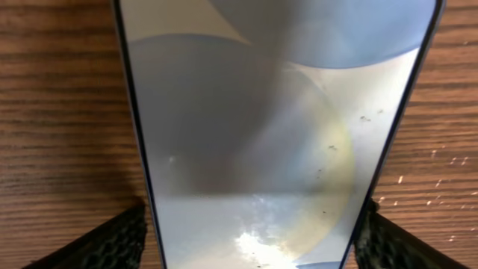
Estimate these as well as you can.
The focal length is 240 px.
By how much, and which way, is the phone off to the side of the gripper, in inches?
It comes to 0.4 in to the right.
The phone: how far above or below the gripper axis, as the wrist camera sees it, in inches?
2.2 in up in the tool frame.
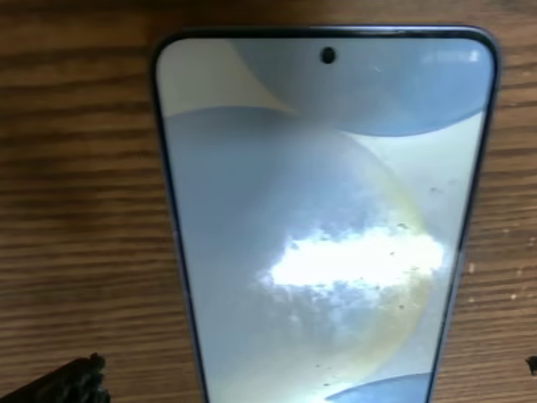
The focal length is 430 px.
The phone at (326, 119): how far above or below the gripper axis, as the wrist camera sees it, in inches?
2.0 in up in the tool frame.
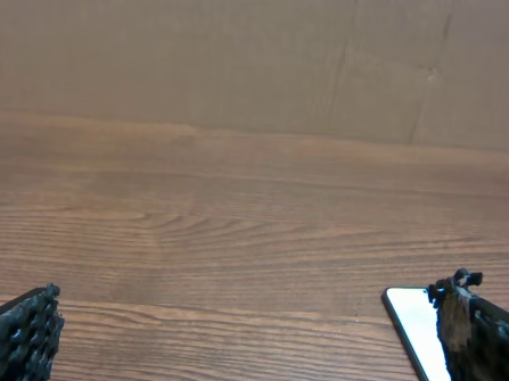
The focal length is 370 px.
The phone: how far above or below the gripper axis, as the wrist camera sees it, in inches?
6.4 in down in the tool frame.
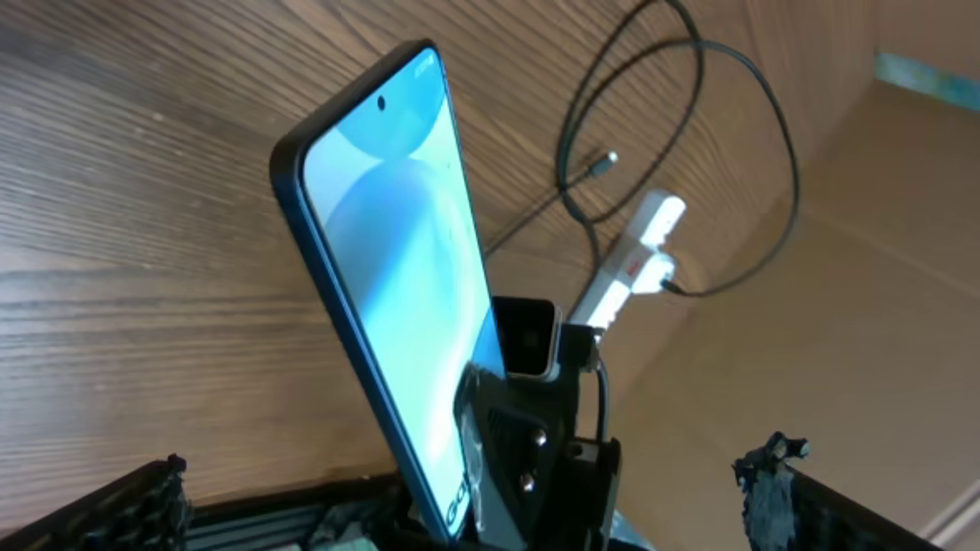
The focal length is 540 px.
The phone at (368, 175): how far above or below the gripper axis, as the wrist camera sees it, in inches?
1.7 in up in the tool frame.
